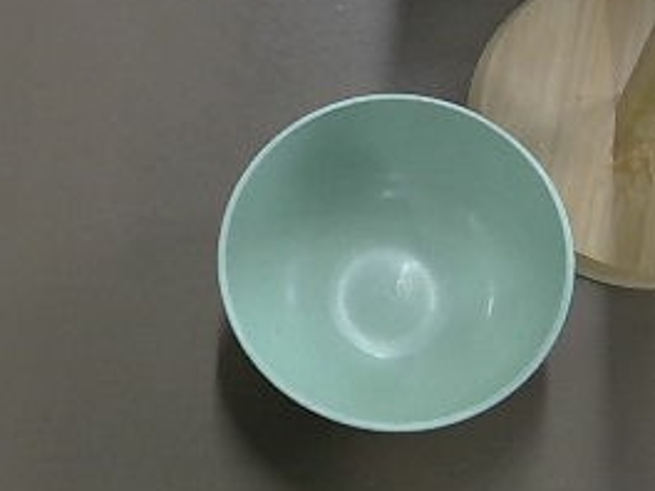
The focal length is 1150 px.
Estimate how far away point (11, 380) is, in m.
0.483
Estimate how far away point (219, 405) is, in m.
0.475
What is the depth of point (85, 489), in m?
0.467
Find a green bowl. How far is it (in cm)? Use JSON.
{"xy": [395, 259], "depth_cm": 48.2}
